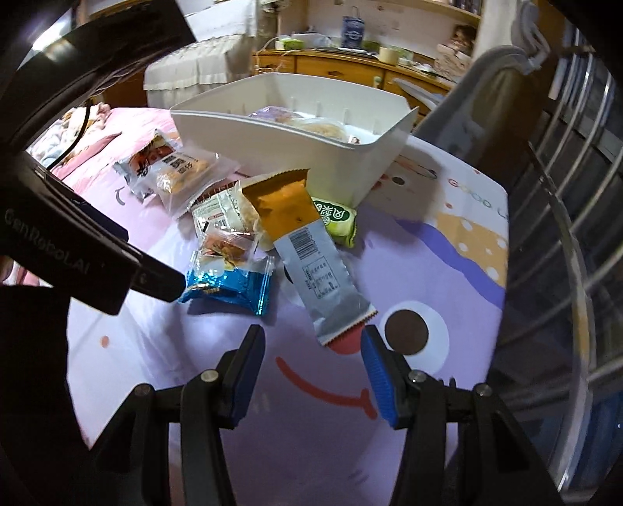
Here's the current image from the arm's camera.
3D dist the green packet near (335, 222) to the blue packet near (230, 288) (centimeters): 11.2
further back: the green packet near (335, 222) or the blue packet near (230, 288): green packet
farther object (point (478, 397) | the bin near (292, 129)): bin near (292, 129)
camera-to-wooden dresser near (351, 70) distance (centimeters): 82.3
the orange-and-silver packet near (312, 249) vs point (180, 87) closest: orange-and-silver packet near (312, 249)
